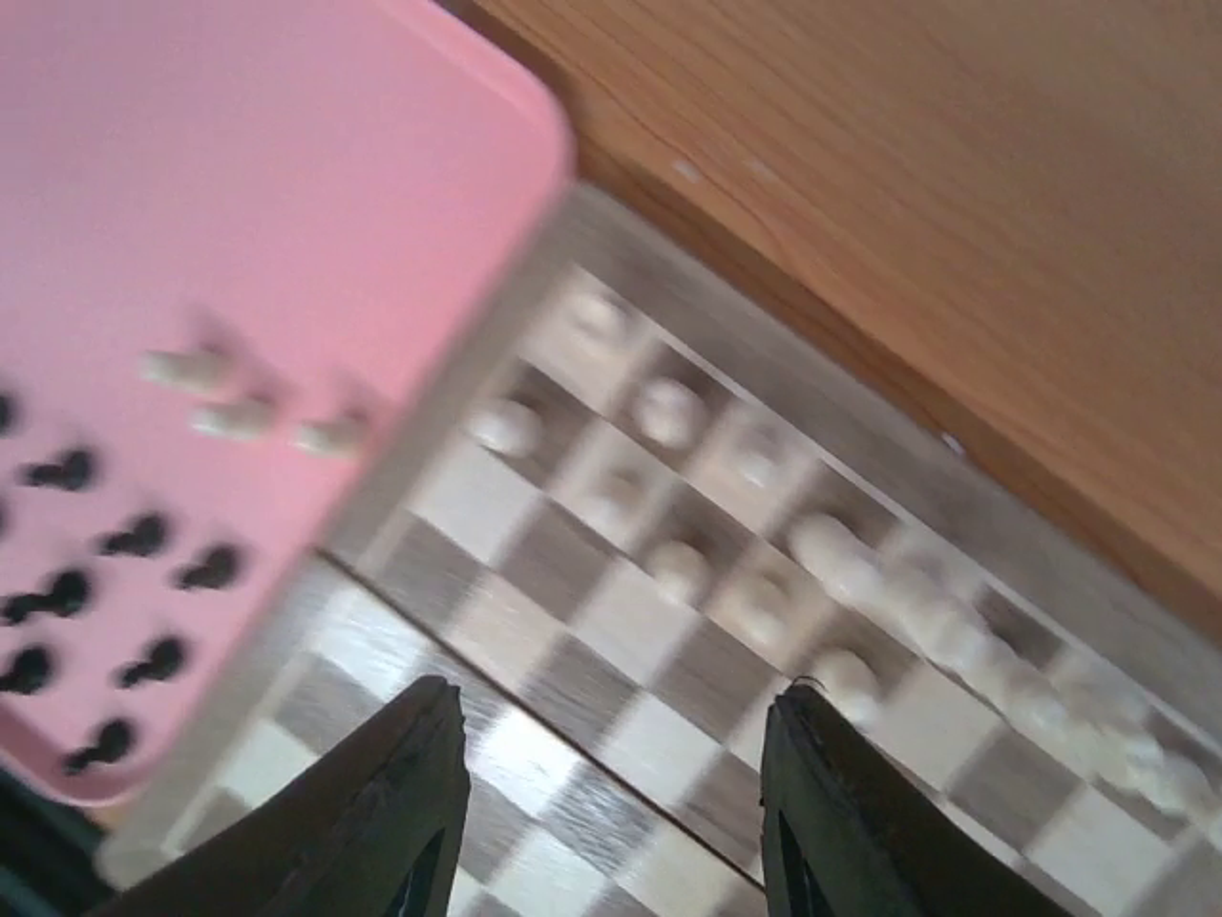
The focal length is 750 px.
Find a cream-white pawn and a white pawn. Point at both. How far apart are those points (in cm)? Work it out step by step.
Cream-white pawn: at (676, 564), depth ≈ 23.1 cm
White pawn: at (506, 428), depth ≈ 23.2 cm
Gap in the image plane ≈ 6.7 cm
Depth gap = 23.2 - 23.1 = 0.1 cm
Distance = √(gap in the image plane² + depth gap²) = √(6.7² + 0.1²) = 6.7 cm
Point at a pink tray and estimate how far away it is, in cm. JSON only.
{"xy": [298, 186], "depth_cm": 25.7}
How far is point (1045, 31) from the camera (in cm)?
23.3
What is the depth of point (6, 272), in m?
0.269
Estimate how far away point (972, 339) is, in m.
0.242
